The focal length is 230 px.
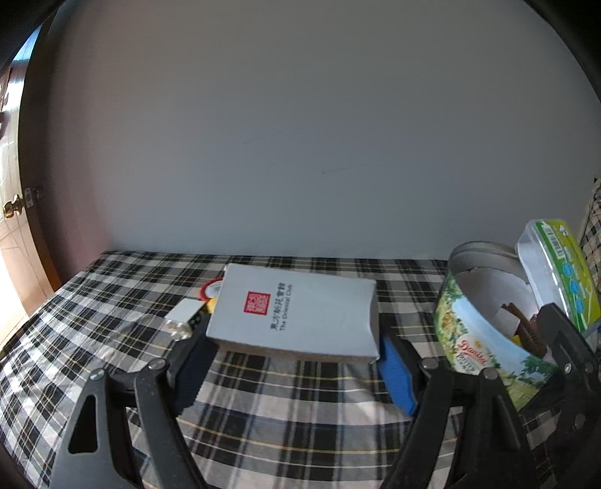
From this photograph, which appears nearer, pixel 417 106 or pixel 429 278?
pixel 417 106

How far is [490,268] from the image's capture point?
277mm

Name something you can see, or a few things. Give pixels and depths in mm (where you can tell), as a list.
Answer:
- small white block [184,310]: 218 mm
- flat grey-white box [293,316]: 97 mm
- case [555,263]
- tin [477,338]: 141 mm
- red ring [209,287]
- door [13,207]

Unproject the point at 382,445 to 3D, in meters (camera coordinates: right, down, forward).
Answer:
(0.066, 0.138, 0.118)

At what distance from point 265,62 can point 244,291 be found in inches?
12.82

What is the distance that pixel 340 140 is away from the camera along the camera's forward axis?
292mm

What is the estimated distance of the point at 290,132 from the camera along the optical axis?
0.967ft

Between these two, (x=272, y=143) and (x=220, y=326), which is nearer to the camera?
(x=220, y=326)

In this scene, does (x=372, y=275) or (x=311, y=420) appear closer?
(x=311, y=420)

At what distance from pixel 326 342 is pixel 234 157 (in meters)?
0.315

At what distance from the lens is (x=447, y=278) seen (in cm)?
20.7

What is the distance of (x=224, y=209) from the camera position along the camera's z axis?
36.3cm

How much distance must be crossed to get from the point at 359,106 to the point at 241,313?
0.309m

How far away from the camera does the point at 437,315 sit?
221 mm

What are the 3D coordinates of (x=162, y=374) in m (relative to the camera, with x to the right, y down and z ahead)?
(-0.047, 0.042, 0.065)

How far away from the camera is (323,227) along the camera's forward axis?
1.175 ft

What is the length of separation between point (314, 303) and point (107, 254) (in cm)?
54.8

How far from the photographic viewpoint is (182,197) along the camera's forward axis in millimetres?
360
